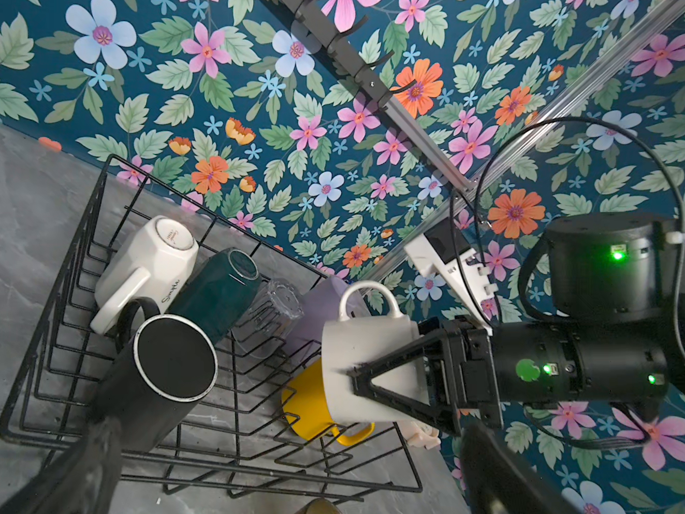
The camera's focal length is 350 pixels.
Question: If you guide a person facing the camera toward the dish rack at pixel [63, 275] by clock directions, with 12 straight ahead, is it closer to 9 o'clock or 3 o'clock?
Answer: 3 o'clock

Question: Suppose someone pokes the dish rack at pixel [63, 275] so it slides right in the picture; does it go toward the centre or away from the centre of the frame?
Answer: Toward the centre

